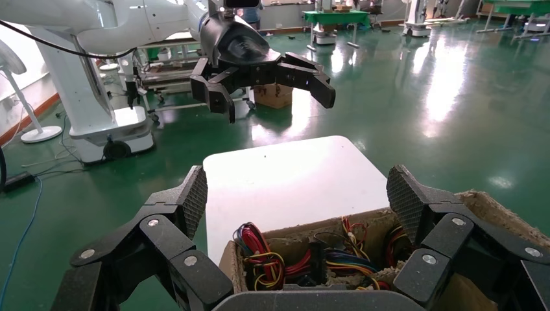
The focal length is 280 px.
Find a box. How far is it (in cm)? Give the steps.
Pixel: (272, 94)
Edge pixels: (254, 96), (292, 96)
Apparent span = 292 - 254 = 38 px
True span: about 43.2 cm
Depth = focal length * true span / apparent span = 280 * 43.2 / 38 = 318.3 cm
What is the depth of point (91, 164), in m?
2.317
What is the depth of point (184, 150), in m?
2.497
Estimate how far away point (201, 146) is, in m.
2.554
